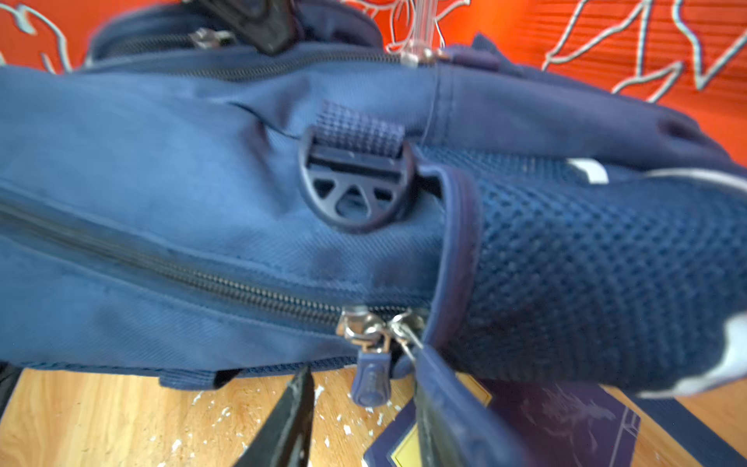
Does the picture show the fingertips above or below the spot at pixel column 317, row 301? The fingertips appear below the spot at pixel column 317, row 301 in the picture.
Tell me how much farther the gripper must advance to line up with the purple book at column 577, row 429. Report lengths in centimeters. That'd be 5.1 cm.
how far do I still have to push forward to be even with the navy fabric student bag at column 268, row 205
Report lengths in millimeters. I'd say 19 mm.
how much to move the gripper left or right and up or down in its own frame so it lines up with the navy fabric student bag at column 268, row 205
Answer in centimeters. It's 3.0 cm left and 5.4 cm up in the gripper's frame.
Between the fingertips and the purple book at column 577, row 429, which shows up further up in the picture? In the picture, the fingertips appear further up.
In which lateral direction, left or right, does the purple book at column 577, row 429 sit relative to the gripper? Right.
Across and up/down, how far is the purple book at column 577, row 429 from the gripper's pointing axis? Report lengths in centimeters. The in-plane displacement from the gripper axis to the purple book at column 577, row 429 amounts to 16.6 cm right and 13.5 cm down.
